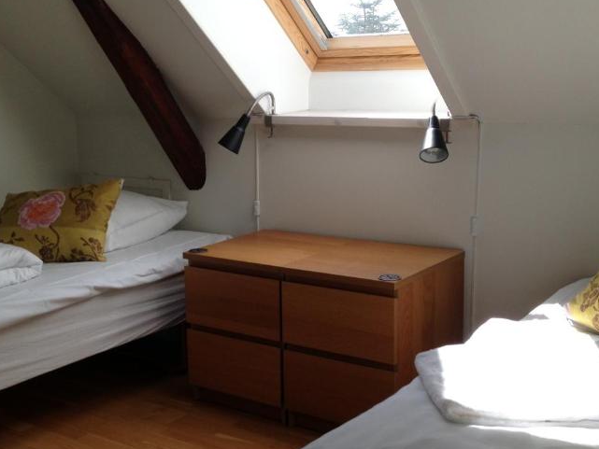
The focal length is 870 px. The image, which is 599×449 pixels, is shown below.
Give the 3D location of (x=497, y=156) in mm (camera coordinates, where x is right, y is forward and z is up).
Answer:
(652, 2936, 224)

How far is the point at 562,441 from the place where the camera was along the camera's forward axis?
166 centimetres

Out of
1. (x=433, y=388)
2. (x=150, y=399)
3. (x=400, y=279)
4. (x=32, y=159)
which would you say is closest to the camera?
(x=433, y=388)

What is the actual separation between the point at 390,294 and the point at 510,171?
645mm

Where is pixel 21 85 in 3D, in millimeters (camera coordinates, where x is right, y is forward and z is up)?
(-1224, 3765, 616)

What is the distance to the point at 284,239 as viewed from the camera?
3.30m

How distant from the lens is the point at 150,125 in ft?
11.5

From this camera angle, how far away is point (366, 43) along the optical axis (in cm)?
334

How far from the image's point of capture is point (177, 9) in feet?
9.76

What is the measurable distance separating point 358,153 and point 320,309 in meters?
0.72

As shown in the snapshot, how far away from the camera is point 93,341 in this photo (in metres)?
2.91

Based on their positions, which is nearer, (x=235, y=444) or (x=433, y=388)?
(x=433, y=388)

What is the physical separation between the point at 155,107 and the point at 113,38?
1.07 ft

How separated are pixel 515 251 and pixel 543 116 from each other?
0.46 metres

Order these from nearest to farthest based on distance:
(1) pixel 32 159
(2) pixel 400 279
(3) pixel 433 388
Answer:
1. (3) pixel 433 388
2. (2) pixel 400 279
3. (1) pixel 32 159

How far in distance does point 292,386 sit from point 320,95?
1.25m

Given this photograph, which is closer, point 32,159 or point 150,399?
point 150,399

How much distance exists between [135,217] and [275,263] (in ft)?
2.66

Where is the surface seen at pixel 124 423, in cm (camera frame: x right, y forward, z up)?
(-61, 295, -69)

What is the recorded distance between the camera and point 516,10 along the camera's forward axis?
246cm

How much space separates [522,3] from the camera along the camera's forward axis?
242cm

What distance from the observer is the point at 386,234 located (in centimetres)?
322
